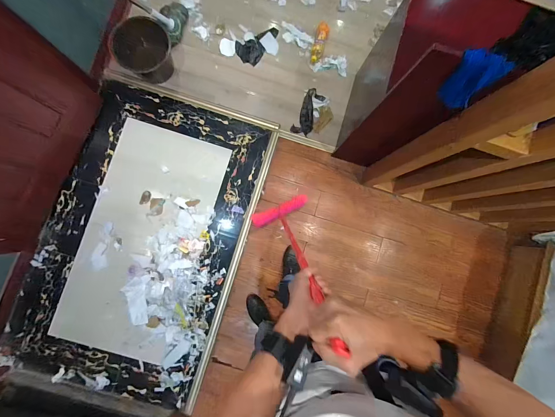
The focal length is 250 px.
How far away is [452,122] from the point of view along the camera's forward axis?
779mm

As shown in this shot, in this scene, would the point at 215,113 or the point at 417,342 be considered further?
the point at 215,113

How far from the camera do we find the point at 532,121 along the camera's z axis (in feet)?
1.92

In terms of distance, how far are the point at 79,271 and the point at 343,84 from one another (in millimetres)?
1716

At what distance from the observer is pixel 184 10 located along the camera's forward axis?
1.37m

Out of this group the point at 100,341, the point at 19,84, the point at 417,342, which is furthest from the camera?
the point at 100,341

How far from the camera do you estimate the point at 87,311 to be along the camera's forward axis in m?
1.26

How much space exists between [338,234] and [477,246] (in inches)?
30.74

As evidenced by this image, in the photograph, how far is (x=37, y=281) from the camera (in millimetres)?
1236

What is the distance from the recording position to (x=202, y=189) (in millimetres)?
1341

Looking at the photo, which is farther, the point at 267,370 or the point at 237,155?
the point at 237,155

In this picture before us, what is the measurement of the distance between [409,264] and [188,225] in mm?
1254

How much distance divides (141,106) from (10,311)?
3.880ft

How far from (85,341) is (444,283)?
1922mm

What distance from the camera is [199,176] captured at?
134.8 centimetres

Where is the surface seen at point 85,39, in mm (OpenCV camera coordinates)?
(-944, -826, 1221)

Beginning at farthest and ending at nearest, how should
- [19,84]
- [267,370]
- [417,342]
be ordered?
1. [19,84]
2. [267,370]
3. [417,342]

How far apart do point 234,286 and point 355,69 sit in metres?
1.43

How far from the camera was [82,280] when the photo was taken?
1.25m

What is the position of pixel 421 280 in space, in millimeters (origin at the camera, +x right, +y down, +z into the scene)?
(822, 412, 1420)

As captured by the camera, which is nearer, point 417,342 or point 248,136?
point 417,342

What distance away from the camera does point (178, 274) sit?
4.243ft

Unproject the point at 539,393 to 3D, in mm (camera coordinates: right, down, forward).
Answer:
(1126, 794, 1068)
